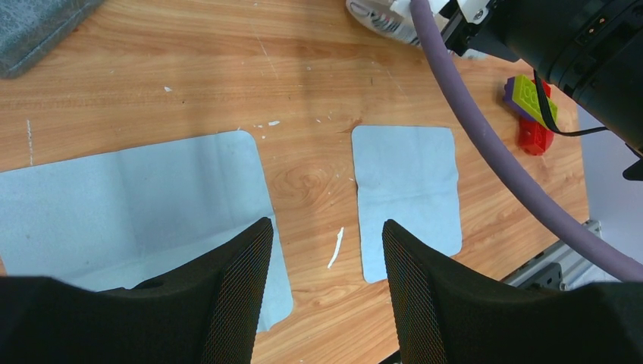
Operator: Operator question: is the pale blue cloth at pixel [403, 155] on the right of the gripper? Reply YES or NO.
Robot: YES.
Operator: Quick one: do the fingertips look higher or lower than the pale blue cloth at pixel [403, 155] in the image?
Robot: Lower.
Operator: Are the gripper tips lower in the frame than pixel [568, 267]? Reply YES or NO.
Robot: NO.
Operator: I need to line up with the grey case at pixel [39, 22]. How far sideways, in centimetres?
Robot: Left 12.1 centimetres.
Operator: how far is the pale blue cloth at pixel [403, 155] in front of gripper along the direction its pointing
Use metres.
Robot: 0.138 metres.
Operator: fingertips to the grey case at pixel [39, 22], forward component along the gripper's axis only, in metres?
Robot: 0.055 metres.
